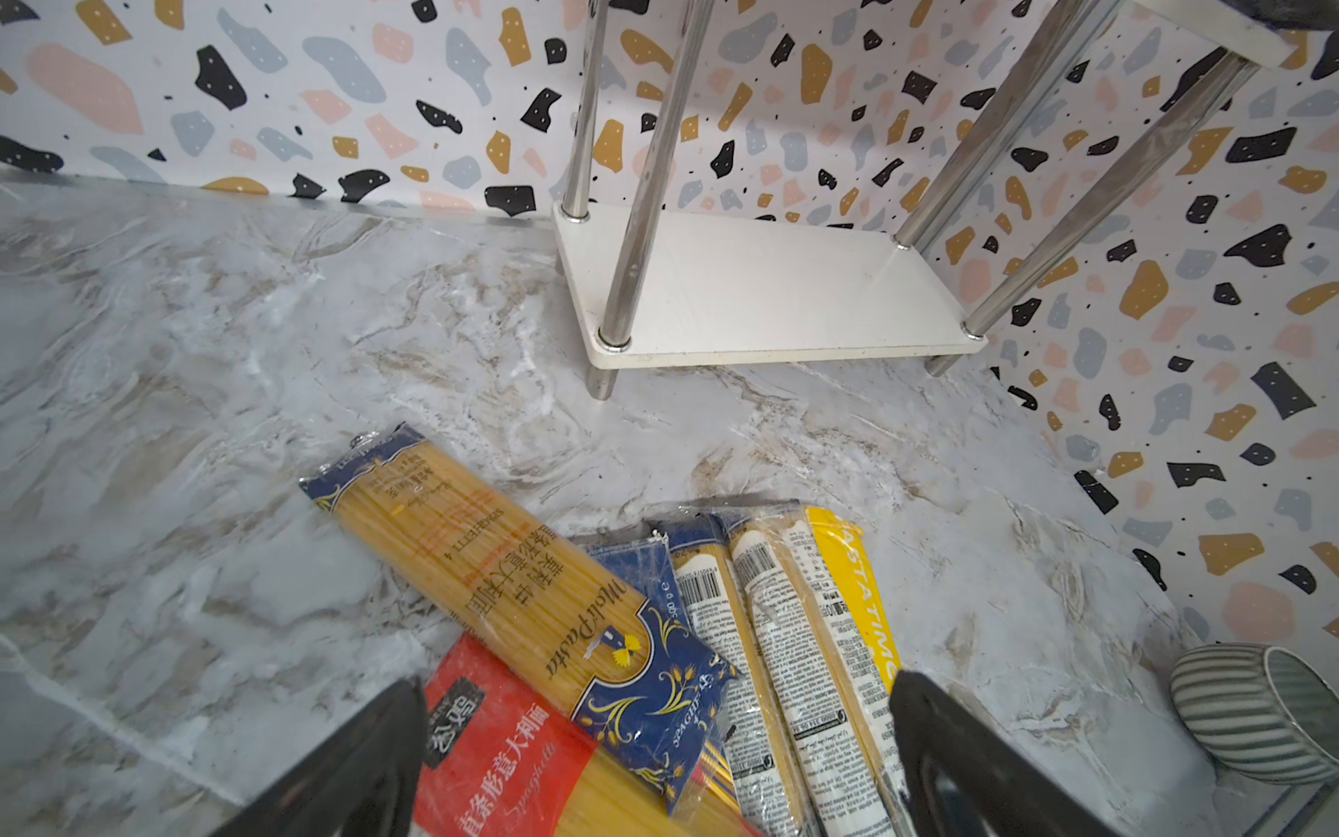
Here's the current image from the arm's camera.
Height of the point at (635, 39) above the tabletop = 7 inches.
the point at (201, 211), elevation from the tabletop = 0 inches.
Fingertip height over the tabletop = 9 inches.
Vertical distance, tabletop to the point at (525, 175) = 1 inch.
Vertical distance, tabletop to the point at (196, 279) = 0 inches.
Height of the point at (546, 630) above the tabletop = 2 inches.
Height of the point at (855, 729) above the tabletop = 2 inches.
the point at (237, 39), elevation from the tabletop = 4 inches.
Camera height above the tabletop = 13 inches.
